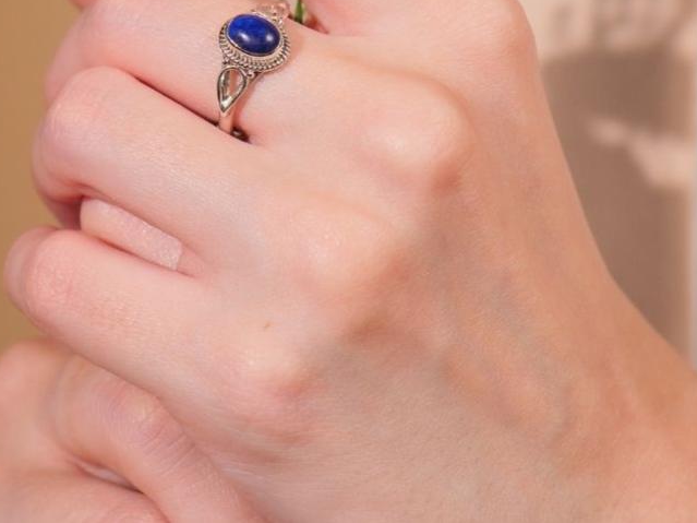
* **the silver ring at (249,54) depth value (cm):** 21.9
